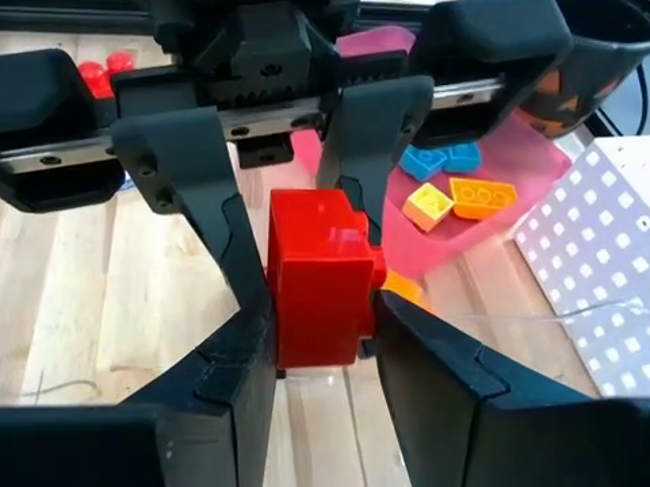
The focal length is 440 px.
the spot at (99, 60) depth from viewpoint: 48.5 centimeters
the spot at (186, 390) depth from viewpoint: 6.0 centimeters
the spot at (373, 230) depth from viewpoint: 13.2 centimeters
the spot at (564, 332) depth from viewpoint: 38.0 centimeters
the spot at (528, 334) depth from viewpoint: 37.4 centimeters
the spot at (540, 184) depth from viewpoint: 43.6 centimeters
